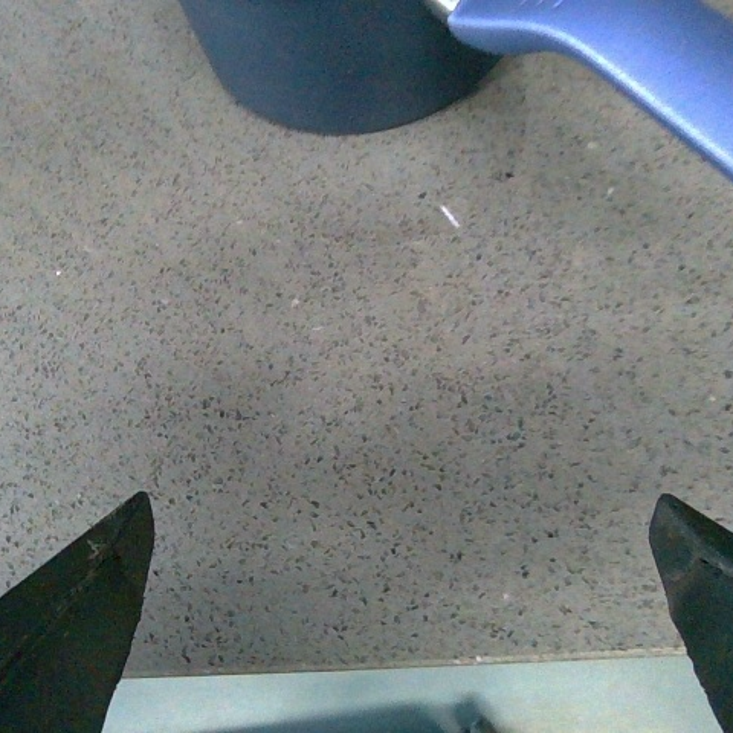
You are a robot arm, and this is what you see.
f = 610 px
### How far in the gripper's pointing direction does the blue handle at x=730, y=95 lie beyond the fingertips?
3.2 in.

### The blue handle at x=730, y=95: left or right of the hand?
Right.

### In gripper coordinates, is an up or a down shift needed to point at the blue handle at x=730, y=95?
Up.

